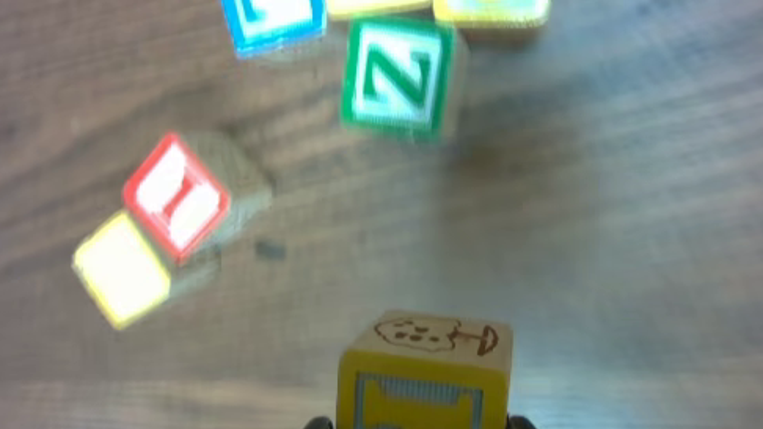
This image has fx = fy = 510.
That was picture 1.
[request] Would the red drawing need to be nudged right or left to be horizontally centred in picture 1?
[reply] right
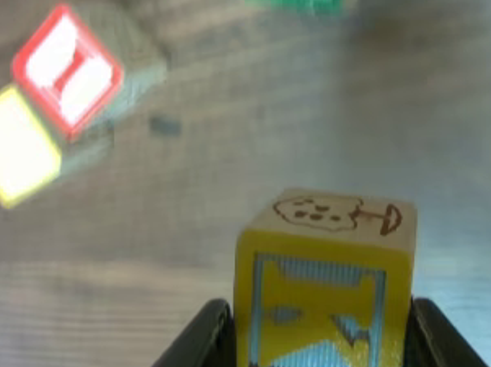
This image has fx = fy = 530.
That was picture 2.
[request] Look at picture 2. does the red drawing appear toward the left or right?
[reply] left
